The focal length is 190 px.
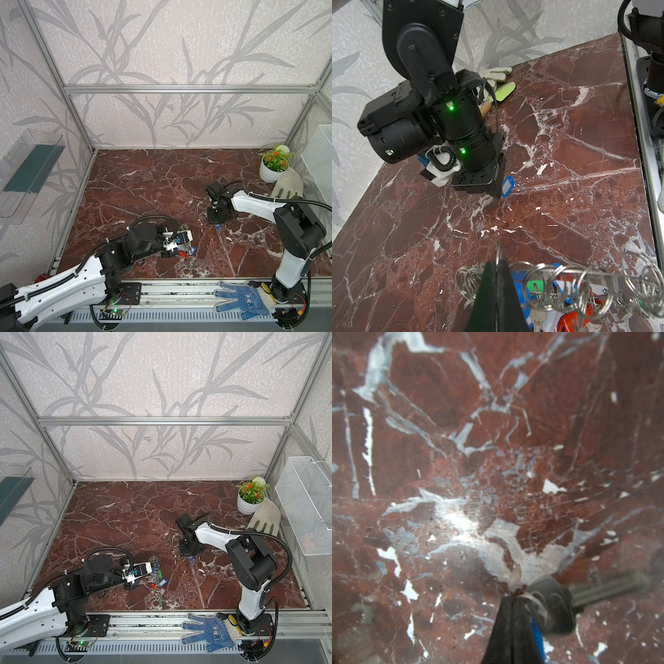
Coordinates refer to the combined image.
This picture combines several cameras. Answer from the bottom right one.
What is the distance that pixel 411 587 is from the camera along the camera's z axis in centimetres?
10.7

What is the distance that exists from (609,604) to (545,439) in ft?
0.264

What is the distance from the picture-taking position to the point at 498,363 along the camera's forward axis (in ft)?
0.217

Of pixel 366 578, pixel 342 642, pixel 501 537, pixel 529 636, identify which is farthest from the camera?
pixel 342 642

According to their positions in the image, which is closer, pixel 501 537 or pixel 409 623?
pixel 501 537

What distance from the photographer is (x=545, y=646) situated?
0.103m

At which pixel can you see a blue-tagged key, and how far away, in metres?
[595,588], 0.086 metres

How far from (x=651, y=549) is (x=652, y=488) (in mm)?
26

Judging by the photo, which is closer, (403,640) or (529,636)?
(529,636)

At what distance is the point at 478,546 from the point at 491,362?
71 mm

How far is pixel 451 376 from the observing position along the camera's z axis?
7.0 cm

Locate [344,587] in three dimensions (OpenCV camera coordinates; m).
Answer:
(-0.090, 0.050, 0.116)

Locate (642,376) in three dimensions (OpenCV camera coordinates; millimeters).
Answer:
(48, -37, 59)

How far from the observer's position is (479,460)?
7.8 centimetres

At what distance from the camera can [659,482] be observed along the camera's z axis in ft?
0.222

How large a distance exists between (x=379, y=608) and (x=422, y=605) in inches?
1.15

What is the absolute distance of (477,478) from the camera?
0.080 metres

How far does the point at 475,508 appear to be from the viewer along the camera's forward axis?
8.5 centimetres
